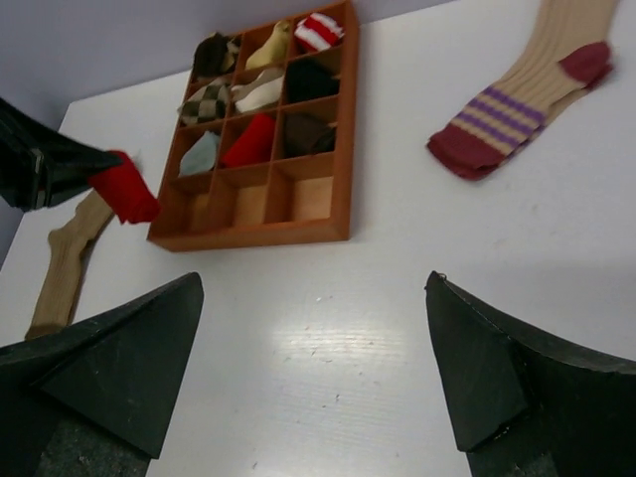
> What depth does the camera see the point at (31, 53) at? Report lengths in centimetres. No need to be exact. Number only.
71
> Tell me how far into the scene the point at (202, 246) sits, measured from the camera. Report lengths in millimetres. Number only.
500
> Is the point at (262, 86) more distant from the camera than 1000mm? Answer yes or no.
no
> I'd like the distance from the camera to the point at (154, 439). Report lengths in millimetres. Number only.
110
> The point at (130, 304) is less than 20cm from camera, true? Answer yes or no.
yes
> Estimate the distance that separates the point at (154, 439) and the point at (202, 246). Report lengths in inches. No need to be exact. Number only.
16
